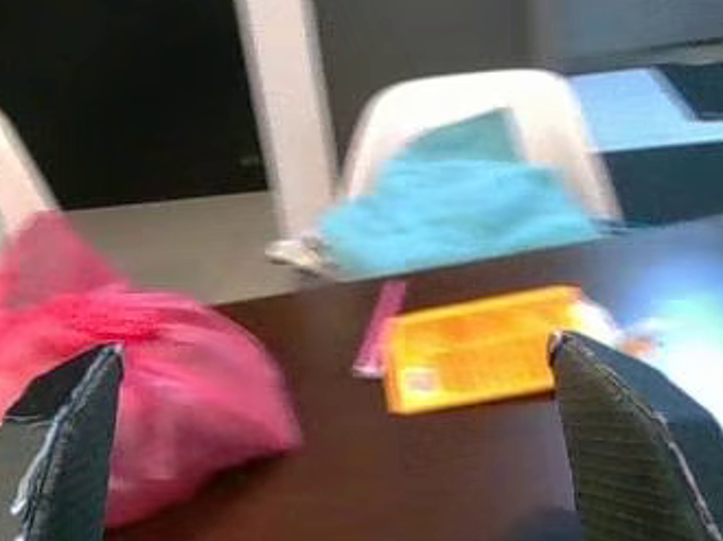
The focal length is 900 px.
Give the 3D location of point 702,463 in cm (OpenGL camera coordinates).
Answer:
(3.0, -1.7, -8.4)

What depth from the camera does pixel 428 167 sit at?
1.07 meters

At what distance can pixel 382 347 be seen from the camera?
2.062 ft

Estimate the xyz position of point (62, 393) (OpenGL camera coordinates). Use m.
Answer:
(-0.032, -0.013, -0.093)

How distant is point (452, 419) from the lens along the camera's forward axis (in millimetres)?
546

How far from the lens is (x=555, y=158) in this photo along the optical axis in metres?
1.08

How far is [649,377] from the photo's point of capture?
96 mm

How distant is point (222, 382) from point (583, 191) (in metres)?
0.67

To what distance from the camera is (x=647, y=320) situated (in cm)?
60.9

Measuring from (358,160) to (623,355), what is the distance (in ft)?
3.33

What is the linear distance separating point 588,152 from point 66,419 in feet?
3.50

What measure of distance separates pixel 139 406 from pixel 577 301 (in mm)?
322

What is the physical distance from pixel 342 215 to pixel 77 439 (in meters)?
0.92

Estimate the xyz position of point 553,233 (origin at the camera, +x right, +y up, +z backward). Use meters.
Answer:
(0.203, 0.041, -0.970)

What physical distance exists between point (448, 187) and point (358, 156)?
0.14 meters

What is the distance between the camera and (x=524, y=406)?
1.795ft

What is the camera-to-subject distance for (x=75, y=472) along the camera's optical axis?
0.09 m

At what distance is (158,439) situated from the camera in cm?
48.7
